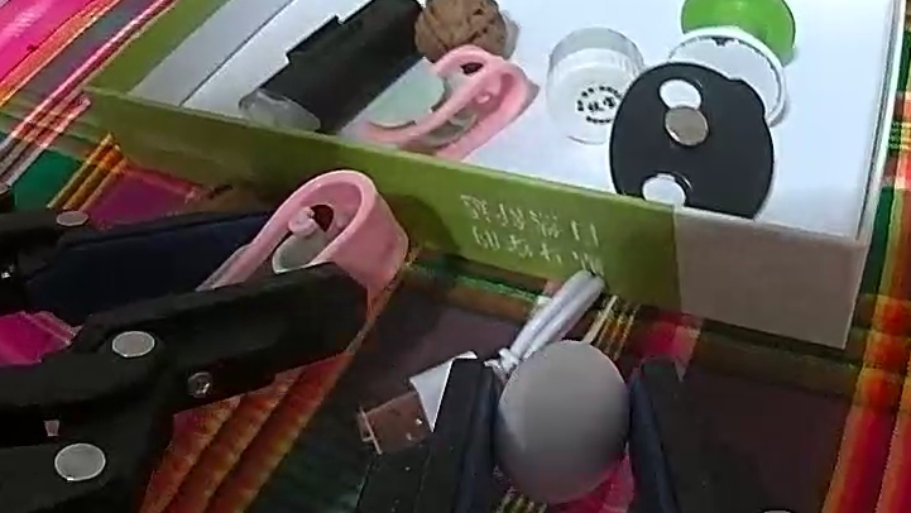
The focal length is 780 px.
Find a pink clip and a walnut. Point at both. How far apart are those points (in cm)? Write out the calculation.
Pink clip: pixel (492, 90), depth ≈ 21.9 cm
Walnut: pixel (464, 15), depth ≈ 23.3 cm
Difference across the image ≈ 2.7 cm
Depth difference = 23.3 − 21.9 = 1.4 cm
Distance = √(difference across the image² + depth difference²) = √(2.7² + 1.4²) = 3.0 cm
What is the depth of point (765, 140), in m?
0.186
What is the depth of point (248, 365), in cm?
11.9
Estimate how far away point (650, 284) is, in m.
0.168
